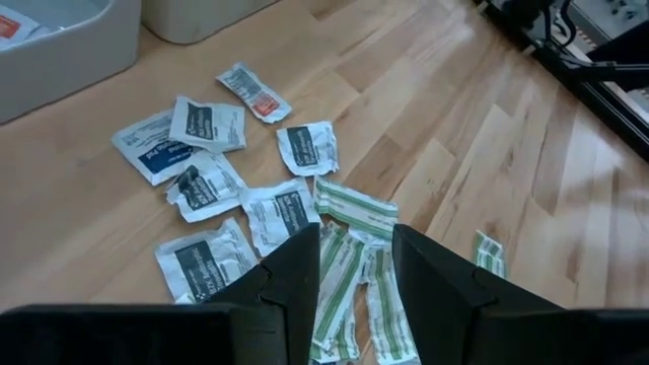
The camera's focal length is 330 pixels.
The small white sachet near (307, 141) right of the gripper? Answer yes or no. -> no
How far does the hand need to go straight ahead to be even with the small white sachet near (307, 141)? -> Looking down the gripper's axis, the fingertips are behind the small white sachet near (307, 141) by 18 cm.
